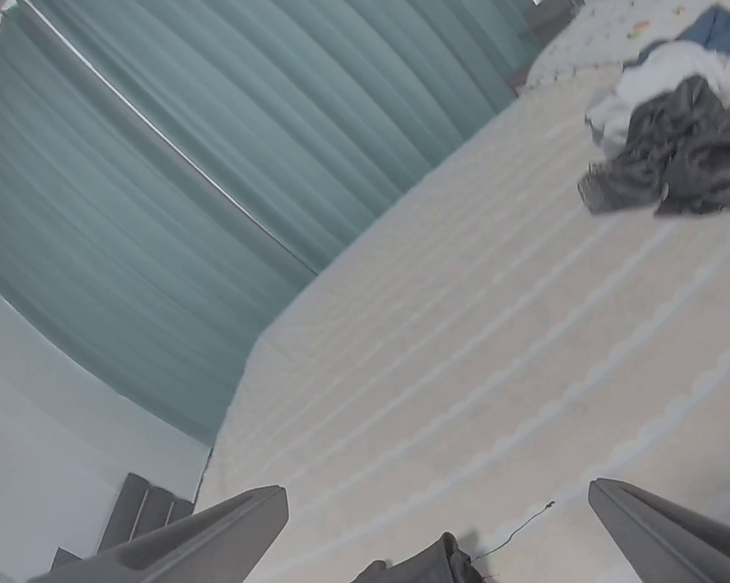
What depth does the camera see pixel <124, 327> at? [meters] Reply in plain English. Pixel <124, 327> has a depth from the camera of 1.933 m.
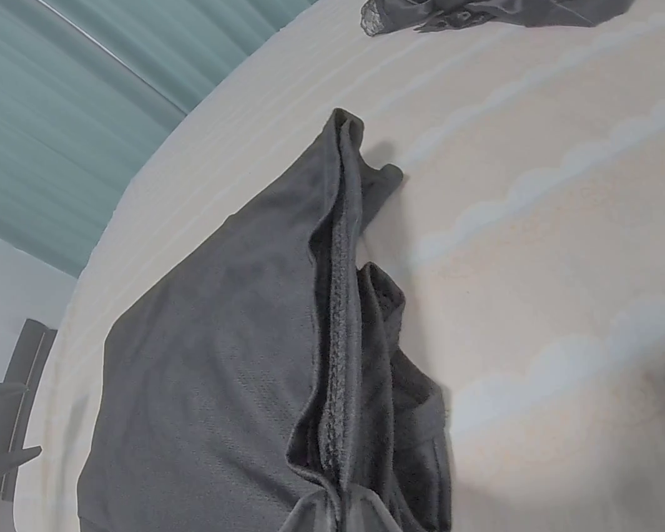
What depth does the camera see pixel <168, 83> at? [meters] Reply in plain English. Pixel <168, 83> has a depth from the camera of 1.429 m.
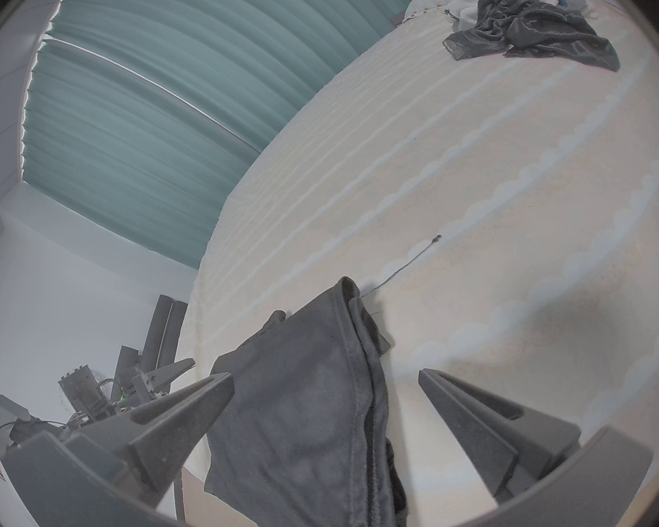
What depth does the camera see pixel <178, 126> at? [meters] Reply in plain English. Pixel <178, 126> has a depth from the camera of 1.112 m.
